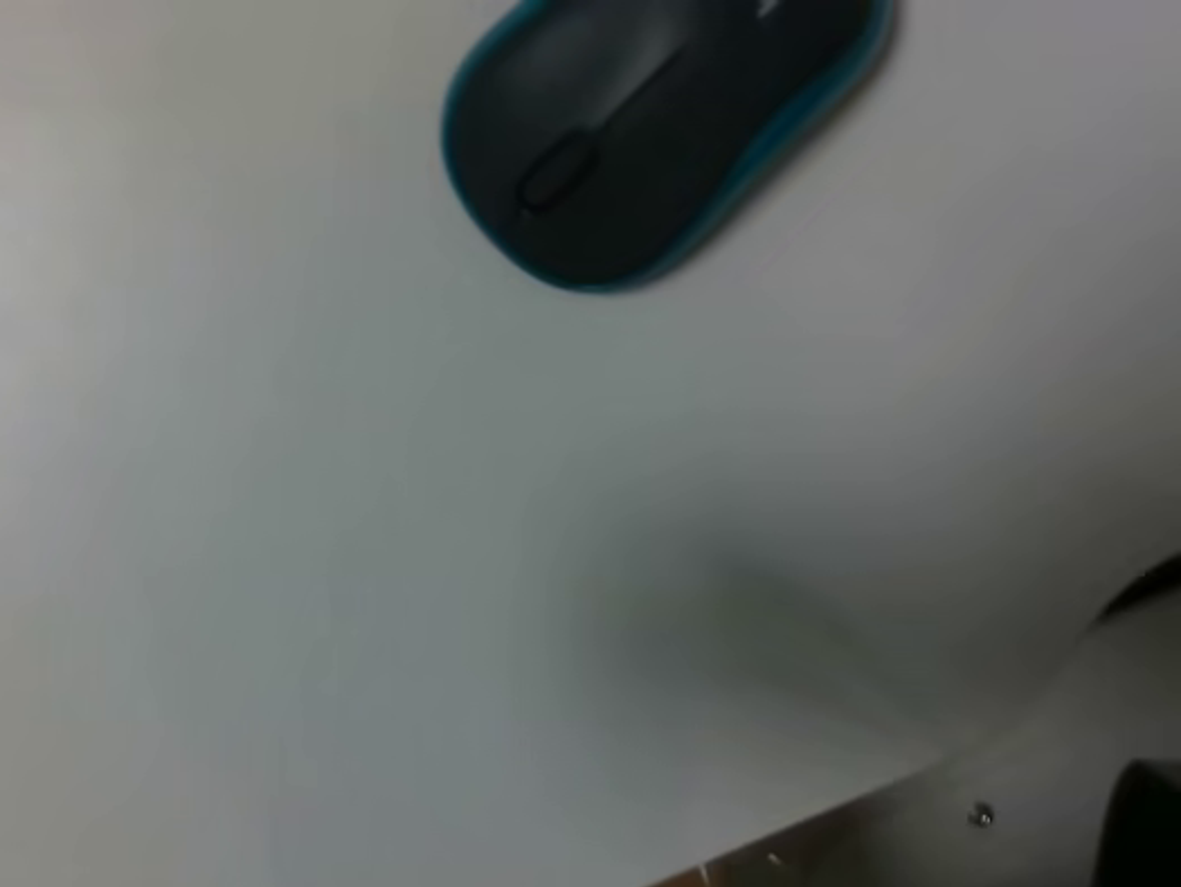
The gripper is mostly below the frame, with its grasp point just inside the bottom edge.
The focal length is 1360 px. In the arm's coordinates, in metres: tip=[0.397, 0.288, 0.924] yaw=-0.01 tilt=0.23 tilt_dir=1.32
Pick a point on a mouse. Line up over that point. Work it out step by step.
Mouse: pixel (608, 124)
Spot straight below the gripper: (437, 527)
Offset right in the picture ≈ 0.034 m
Offset up in the picture ≈ 0.085 m
Picture right, in the arm's axes = (cos(yaw), sin(yaw)) = (cos(-0.01), sin(-0.01)) = (1.000, -0.010)
Picture up, in the arm's axes = (-sin(yaw), cos(yaw)) = (0.010, 1.000)
Move = offset right × picture right + offset up × picture up = 0.034 × (1.000, -0.010) + 0.085 × (0.010, 1.000) = (0.035, 0.085) m
New position = tip + move = (0.397, 0.288) + (0.035, 0.085) = (0.432, 0.373) m
Distance to move = √(0.035² + 0.085²) = 0.092 m
Lined up before moving (within 0.02 m)? 0.092 ≥ 0.02, so no
